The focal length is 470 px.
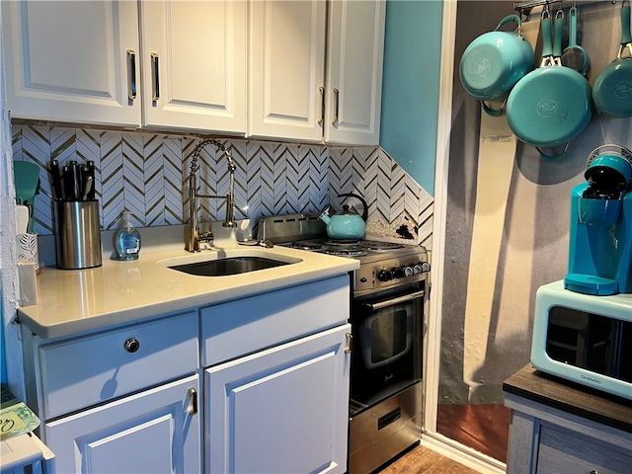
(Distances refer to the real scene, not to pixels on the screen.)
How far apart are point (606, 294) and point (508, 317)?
78 cm

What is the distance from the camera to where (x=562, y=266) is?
1825 mm

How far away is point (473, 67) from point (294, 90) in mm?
708

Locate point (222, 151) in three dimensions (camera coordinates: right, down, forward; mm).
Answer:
(-416, -381, 2072)

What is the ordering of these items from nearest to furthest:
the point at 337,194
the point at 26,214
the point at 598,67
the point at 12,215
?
the point at 12,215
the point at 26,214
the point at 598,67
the point at 337,194

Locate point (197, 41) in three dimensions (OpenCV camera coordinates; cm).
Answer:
(-40, -66, 157)

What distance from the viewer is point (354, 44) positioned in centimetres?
211

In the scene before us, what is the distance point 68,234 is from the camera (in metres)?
1.55

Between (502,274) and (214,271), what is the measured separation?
48.2 inches

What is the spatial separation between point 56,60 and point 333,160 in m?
1.54

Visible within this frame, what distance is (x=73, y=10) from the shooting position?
4.25ft

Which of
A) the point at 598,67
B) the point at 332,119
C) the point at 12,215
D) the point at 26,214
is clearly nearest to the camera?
the point at 12,215

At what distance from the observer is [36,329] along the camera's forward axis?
3.40ft

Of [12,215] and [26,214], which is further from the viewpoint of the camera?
[26,214]

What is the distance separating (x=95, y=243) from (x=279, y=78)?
0.93 m

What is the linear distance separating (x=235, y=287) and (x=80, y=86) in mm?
730

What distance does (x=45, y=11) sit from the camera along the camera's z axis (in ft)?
4.10

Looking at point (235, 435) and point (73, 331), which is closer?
point (73, 331)

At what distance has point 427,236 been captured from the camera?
2229mm

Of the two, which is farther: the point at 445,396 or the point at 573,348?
the point at 445,396

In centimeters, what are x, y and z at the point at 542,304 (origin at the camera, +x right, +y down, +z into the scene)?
(63, 19, 130)

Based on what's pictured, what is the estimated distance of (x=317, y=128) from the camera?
6.63 ft

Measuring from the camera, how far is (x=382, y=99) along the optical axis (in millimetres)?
2322
